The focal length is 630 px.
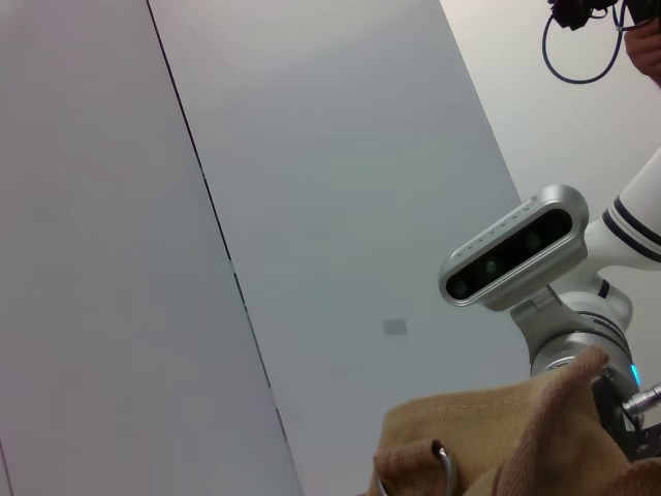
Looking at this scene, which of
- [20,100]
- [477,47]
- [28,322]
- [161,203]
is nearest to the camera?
[28,322]

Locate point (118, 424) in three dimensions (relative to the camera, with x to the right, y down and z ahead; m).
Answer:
(-0.199, 0.168, 0.615)

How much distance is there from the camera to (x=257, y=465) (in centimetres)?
75.5

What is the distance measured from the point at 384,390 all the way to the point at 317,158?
0.994 feet

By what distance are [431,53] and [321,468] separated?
526 mm

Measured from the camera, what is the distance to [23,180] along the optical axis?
63.2cm

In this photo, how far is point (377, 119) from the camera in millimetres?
773

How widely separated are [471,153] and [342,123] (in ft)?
0.56

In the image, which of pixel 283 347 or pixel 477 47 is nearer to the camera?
pixel 283 347

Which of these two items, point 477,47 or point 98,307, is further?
point 477,47

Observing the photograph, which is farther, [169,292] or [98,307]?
[169,292]

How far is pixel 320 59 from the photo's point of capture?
2.649 ft

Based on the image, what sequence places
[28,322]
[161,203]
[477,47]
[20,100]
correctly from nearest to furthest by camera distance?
[28,322]
[20,100]
[161,203]
[477,47]

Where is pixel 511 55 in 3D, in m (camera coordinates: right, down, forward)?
(0.458, -0.477, 1.544)

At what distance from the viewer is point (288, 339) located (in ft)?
2.70

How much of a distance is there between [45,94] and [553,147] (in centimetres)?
115.8

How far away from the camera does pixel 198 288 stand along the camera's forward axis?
0.79m

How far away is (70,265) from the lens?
0.64m

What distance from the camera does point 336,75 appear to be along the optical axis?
79.8cm

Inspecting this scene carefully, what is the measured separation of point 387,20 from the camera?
0.77 metres

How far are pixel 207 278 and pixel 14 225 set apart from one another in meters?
0.26

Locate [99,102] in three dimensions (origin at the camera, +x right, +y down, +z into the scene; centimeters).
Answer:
(-27.2, -18.0, 77.1)

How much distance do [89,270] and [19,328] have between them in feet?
0.36
